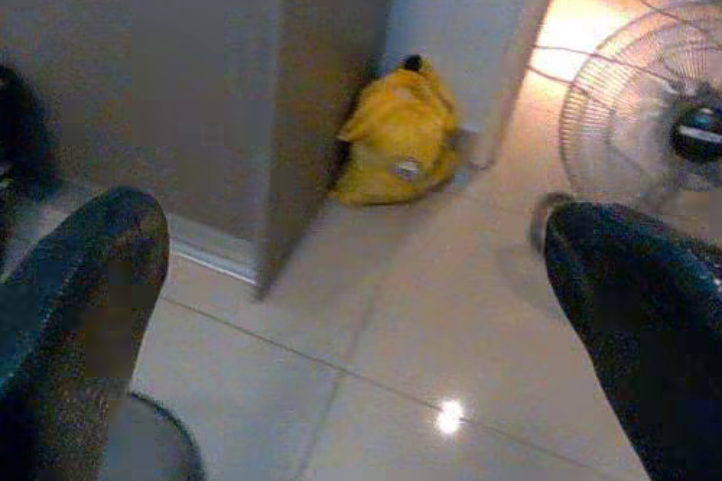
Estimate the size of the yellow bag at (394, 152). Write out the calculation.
Real size ≈ 25.0 cm
Endpoints: (394, 71), (394, 201)
Size in pixels = 201 − 71 = 130 px
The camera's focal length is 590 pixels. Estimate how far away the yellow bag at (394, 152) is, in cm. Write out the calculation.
Distance = focal length × real size ÷ size in pixels = 590 × 25.0 ÷ 130 = 113.5 cm
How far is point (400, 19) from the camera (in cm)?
117.7
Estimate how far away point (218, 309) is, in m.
0.96
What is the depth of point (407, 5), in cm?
115.4
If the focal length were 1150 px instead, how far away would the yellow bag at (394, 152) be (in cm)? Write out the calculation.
Distance = focal length × real size ÷ size in pixels = 1150 × 25.0 ÷ 130 = 221.2 cm
